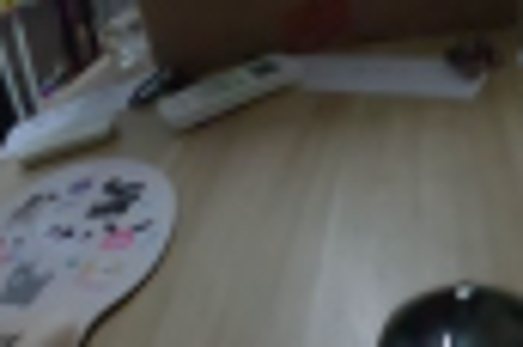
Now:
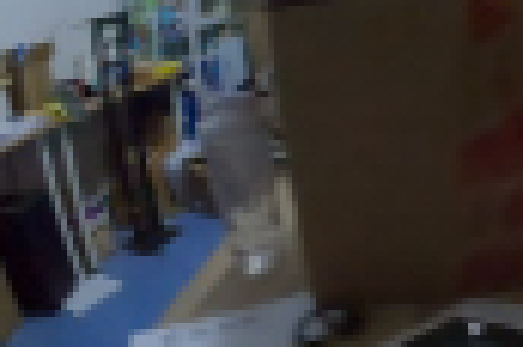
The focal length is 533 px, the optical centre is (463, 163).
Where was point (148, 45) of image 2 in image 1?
out of view
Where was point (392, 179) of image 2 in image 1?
out of view
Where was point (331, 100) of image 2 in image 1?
out of view
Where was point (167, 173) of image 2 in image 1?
hidden
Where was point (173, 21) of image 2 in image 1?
out of view
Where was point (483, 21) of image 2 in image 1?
out of view
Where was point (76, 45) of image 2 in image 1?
out of view
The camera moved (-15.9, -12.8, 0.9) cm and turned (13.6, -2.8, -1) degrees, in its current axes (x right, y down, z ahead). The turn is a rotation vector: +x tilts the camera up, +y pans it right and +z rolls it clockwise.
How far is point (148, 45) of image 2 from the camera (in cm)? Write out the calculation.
In image 1: out of view, so can't triangulate
Estimated depth: about 290.3 cm
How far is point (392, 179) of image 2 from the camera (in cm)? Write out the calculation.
In image 1: out of view, so can't triangulate
Estimated depth: about 50.3 cm
